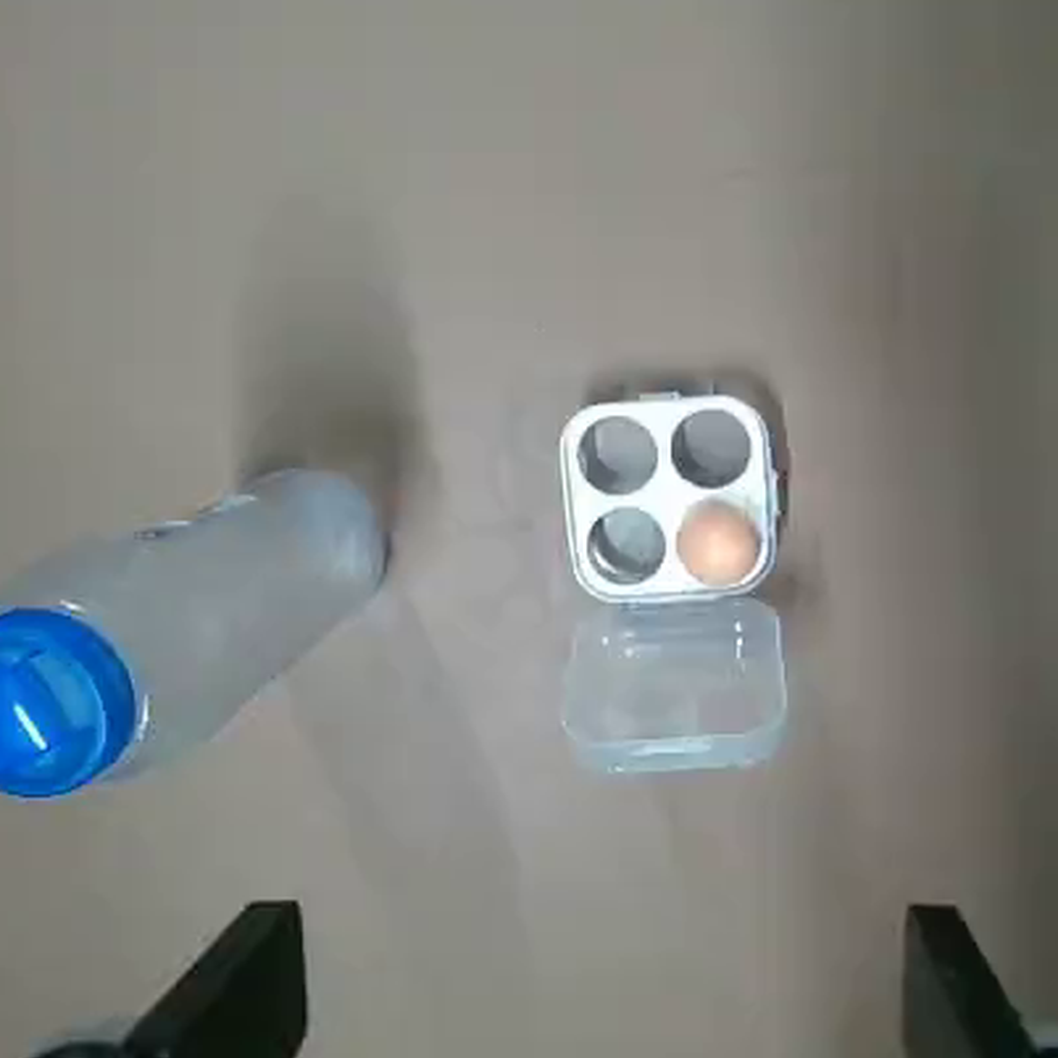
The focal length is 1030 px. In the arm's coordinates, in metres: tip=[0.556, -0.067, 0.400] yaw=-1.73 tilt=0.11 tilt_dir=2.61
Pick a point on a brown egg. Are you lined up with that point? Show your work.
Brown egg: pixel (717, 535)
Going straight down, the gripper lands at: (691, 520)
Error right in the image: about 0.013 m
Error up in the image: about -0.006 m
Image right, in the arm's axes = (cos(yaw), sin(yaw)) = (cos(-1.73), sin(-1.73)) = (-0.159, -0.987)
Image up, in the arm's axes = (-sin(yaw), cos(yaw)) = (0.987, -0.159)
Move = error right * image right + error up * image up = 0.013 * (-0.159, -0.987) + (-0.006) * (0.987, -0.159) = (-0.008, -0.012) m
Target = tip + move = (0.556, -0.067) + (-0.008, -0.012) = (0.548, -0.079) m
Length of the move = sqrt((-0.008)^2 + (-0.012)^2) = 0.014 m
Lined up (within 0.02 m)? 0.014 < 0.02, so yes
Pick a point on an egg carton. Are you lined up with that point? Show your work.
Egg carton: pixel (646, 456)
Going straight down, the gripper lands at: (691, 520)
Error right in the image: about -0.024 m
Error up in the image: about 0.031 m
Image right, in the arm's axes = (cos(yaw), sin(yaw)) = (cos(-1.73), sin(-1.73)) = (-0.159, -0.987)
Image up, in the arm's axes = (-sin(yaw), cos(yaw)) = (0.987, -0.159)
Move = error right * image right + error up * image up = -0.024 * (-0.159, -0.987) + 0.031 * (0.987, -0.159) = (0.034, 0.019) m
Target = tip + move = (0.556, -0.067) + (0.034, 0.019) = (0.590, -0.048) m
Length of the move = sqrt(0.034^2 + 0.019^2) = 0.039 m
Lined up (within 0.02 m)? 0.039 >= 0.02, so no
